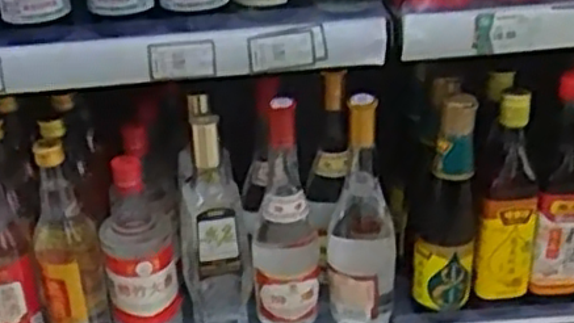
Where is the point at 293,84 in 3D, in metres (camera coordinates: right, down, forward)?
(0.007, -0.085, 0.935)

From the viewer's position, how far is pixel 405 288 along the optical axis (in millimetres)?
995

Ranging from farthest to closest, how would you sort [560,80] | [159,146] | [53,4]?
1. [159,146]
2. [560,80]
3. [53,4]

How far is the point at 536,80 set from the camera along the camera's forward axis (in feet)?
2.90

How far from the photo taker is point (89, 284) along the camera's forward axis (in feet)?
2.95

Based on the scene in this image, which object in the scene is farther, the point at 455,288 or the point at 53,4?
the point at 455,288

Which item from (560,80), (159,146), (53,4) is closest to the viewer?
(53,4)

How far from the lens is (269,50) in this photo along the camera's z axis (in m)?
0.81

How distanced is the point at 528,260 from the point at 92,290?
47.9 cm

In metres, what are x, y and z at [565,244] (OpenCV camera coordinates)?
(0.301, 0.091, 0.926)

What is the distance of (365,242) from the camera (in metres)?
0.93

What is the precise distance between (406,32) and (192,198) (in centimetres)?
26.9

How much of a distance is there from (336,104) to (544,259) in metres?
0.29

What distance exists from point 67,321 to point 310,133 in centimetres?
33.9

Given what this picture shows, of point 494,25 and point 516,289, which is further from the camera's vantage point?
point 516,289

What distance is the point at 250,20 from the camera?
2.639ft

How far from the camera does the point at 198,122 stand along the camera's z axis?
812 mm

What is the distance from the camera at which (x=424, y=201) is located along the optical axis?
1.02m

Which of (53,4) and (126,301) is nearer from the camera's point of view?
(53,4)

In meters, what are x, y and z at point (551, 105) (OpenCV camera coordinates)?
(0.268, -0.056, 0.876)

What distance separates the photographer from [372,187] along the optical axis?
88.0 centimetres

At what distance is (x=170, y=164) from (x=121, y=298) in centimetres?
18.6

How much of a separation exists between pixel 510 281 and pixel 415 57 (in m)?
0.28
